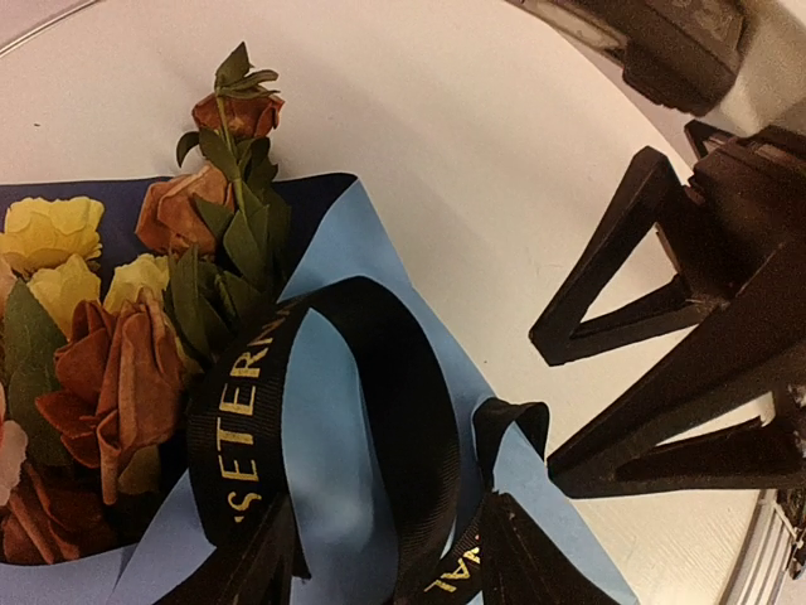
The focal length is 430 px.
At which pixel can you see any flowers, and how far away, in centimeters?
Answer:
<120, 366>, 8.5 centimeters
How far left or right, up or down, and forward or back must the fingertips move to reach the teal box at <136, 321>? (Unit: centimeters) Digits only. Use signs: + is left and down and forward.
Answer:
no teal box visible
